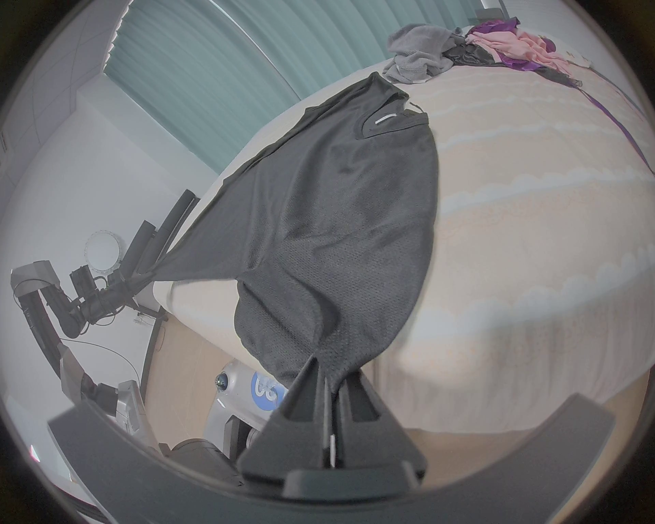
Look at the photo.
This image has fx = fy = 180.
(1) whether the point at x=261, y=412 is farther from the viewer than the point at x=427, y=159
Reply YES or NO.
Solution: YES.
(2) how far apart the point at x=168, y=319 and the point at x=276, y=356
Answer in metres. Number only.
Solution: 2.473
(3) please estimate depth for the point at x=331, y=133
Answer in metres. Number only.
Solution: 0.234
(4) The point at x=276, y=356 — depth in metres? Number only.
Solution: 0.102
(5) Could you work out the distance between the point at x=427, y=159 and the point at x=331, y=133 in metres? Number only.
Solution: 0.171
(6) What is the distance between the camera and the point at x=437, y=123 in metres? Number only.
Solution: 0.146
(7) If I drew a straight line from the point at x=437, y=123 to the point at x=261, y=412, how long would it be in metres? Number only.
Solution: 0.522
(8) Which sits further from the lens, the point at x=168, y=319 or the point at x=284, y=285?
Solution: point at x=168, y=319
